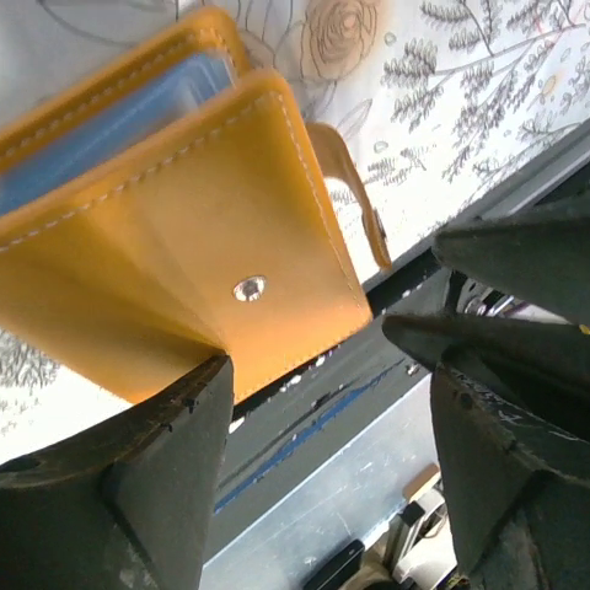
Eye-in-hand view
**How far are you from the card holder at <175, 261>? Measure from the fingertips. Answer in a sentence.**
The card holder at <175, 261> is 5.9 centimetres away.

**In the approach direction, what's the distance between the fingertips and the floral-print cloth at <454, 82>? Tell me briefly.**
9.6 centimetres forward.

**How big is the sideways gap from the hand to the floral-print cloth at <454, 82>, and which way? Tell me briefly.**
Looks like 4.4 centimetres right.

